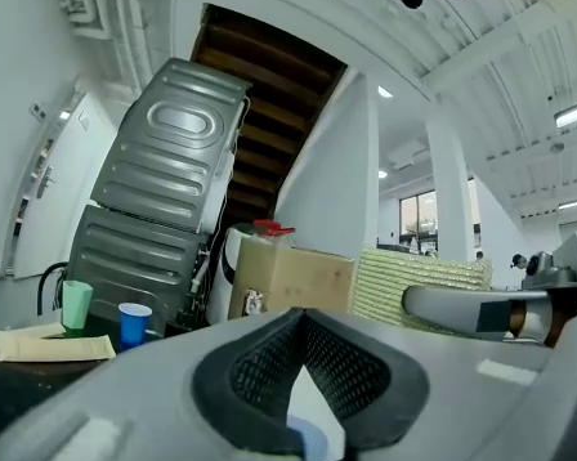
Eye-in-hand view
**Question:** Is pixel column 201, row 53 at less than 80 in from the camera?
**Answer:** Yes.

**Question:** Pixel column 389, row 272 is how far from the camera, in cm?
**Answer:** 15.3 cm from the camera.

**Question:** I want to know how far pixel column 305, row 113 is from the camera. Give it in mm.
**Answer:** I'd say 1704 mm.

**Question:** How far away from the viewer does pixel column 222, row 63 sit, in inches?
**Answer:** Maybe 48.9 in.

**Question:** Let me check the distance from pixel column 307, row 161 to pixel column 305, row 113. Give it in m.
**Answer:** Estimated: 0.493 m.

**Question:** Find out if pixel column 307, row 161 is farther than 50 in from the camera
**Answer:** Yes.

